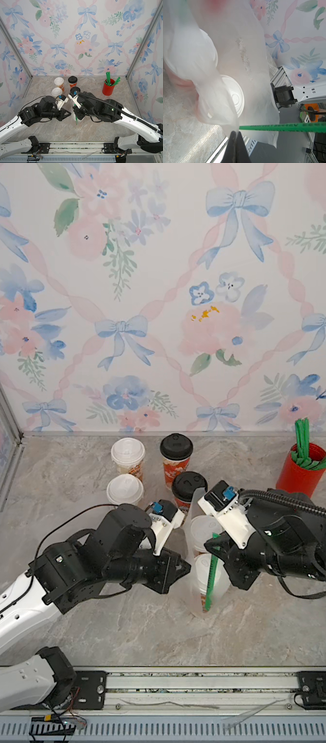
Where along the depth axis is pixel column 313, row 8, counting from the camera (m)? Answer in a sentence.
From where the picture was taken, pixel column 313, row 8 is about 0.479 m away.
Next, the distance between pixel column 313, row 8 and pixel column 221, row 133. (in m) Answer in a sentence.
The distance of pixel column 313, row 8 from pixel column 221, row 133 is about 0.677 m.
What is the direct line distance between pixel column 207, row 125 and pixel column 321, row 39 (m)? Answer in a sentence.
A string stretched from pixel column 207, row 125 to pixel column 321, row 39 would measure 0.668 m.
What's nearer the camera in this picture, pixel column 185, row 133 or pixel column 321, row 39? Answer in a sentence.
Comparing pixel column 185, row 133 with pixel column 321, row 39, the nearer to the camera is pixel column 185, row 133.
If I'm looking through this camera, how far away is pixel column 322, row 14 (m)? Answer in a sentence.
The image puts pixel column 322, row 14 at a depth of 0.474 m.
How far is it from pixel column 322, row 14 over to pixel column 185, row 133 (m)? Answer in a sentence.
The distance of pixel column 322, row 14 from pixel column 185, row 133 is about 0.735 m.
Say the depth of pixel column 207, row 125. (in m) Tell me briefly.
Pixel column 207, row 125 is at a depth of 0.294 m.
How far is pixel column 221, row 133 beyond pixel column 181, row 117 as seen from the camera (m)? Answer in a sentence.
The additional distance from the camera to pixel column 221, row 133, beyond pixel column 181, row 117, is 0.063 m.
